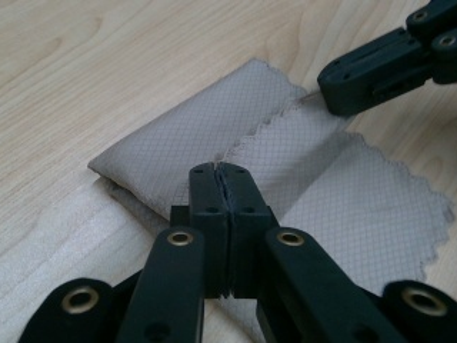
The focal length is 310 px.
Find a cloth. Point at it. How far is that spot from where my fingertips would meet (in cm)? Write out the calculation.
Where the fingertips would meet: pixel (213, 189), depth: about 11.2 cm
Cloth: pixel (349, 196), depth: about 15.9 cm
Forward = object depth - fingertip depth = 15.9 - 11.2 = 4.7 cm
Right of the fingertips: about 7.4 cm
Down from the fingertips: about 0.6 cm
Distance = sqrt(forward^2 + right^2 + down^2) = sqrt(4.7^2 + 7.4^2 + 0.6^2) = 8.8 cm
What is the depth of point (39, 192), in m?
0.15
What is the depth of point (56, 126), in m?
0.17
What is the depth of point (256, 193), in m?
0.09
